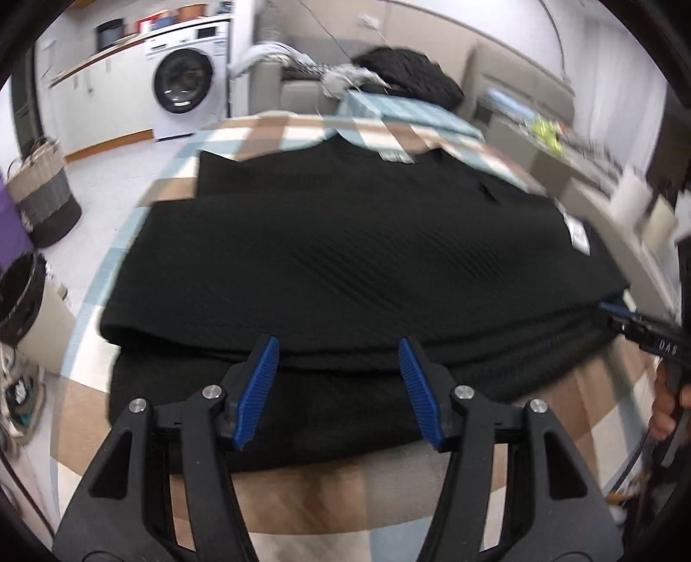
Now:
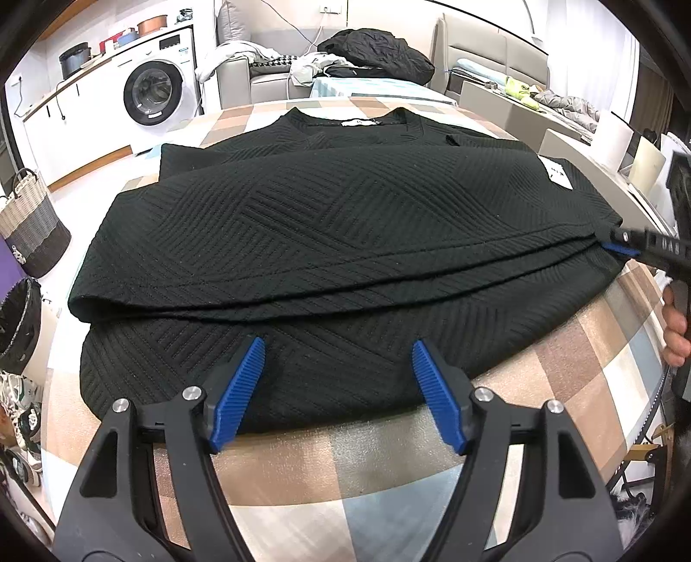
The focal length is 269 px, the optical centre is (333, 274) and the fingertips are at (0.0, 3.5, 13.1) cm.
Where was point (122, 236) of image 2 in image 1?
[159, 257]
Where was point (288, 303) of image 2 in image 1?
[336, 356]
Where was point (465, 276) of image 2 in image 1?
[489, 343]
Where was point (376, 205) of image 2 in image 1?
[413, 261]
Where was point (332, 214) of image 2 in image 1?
[373, 268]
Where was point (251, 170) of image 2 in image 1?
[292, 208]
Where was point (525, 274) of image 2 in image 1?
[539, 338]
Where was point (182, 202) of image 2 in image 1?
[223, 229]
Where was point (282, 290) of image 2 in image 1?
[329, 342]
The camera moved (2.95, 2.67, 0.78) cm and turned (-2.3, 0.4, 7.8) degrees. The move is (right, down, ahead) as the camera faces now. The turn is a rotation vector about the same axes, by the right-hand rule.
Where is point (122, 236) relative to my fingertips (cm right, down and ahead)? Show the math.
In image 1: (159, 257)
Lens distortion: too large to triangulate
Estimated depth ≈ 15.1 cm
Right of the camera ≈ -15.5 cm
Down from the camera ≈ -2.8 cm
Offset = (right, down, depth) − fingertips = (-15.5, -2.8, 15.1) − (0.0, 3.5, 13.1) = (-15.5, -6.3, 2.0) cm
Would the fingertips close on that exact spot? no
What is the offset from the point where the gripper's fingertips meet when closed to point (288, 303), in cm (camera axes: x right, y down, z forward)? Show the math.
In image 1: (336, 356)
Lens distortion: small
Corrected for the turn = (336, 356) rotated by (2.3, -0.4, -7.8) degrees = (344, 343)
Shift in x = 344 − 288 = 56 px
Pixels from centre = 344 − 333 = 11 px
Depth = (focal length × move right − pixels from centre × move ahead) ÷ shift = (269 × 2.95 − 11 × 0.78) ÷ 56 = (793.55 − 8.58) ÷ 56 = 784.97 ÷ 56 = 14.0 cm
Right of the camera = (x − centre x) × depth ÷ focal length = (288 − 333) × 14.0 ÷ 269 = -2.3 cm
Down from the camera = (y − centre y) × depth ÷ focal length = (303 − 274) × 14.0 ÷ 269 = 1.5 cm
Offset = (right, down, depth) − fingertips = (-2.3, 1.5, 14.0) − (0.0, 3.5, 13.1) = (-2.3, -2.0, 0.9) cm
Would the fingertips close on that exact spot? maybe
